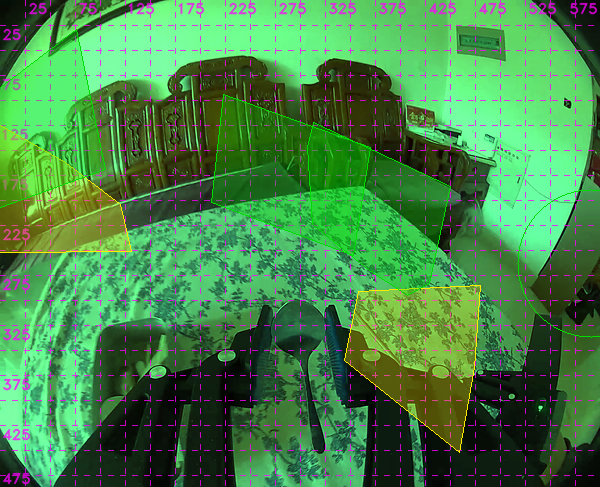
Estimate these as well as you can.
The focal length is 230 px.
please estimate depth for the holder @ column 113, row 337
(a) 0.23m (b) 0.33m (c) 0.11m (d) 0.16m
a
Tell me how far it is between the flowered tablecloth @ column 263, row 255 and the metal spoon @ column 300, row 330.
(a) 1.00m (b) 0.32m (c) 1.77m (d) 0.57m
b
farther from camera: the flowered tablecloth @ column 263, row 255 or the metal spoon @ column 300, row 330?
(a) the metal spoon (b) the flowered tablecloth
b
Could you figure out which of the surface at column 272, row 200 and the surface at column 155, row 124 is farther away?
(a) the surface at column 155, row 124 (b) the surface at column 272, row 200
a
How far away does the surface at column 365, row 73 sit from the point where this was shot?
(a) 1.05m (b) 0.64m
a
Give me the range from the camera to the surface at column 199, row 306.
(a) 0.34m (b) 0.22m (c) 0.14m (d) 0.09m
a
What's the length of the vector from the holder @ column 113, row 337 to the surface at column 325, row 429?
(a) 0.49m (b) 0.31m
b
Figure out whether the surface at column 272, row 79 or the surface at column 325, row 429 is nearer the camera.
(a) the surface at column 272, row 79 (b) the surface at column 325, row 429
b
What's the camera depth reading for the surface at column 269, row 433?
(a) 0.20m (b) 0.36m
a
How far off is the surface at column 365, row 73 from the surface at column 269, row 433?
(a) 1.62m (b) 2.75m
a
